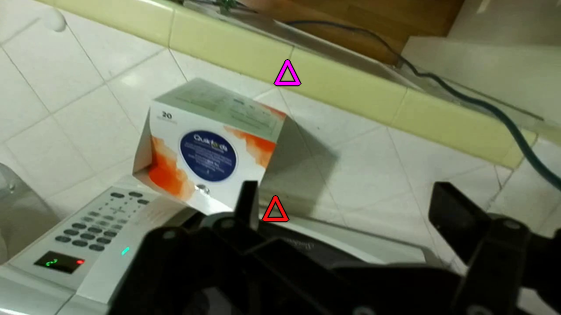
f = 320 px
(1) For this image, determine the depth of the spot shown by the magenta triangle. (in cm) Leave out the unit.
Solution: 41
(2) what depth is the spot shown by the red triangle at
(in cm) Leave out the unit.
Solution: 50
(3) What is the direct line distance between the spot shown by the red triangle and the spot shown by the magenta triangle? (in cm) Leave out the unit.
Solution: 21
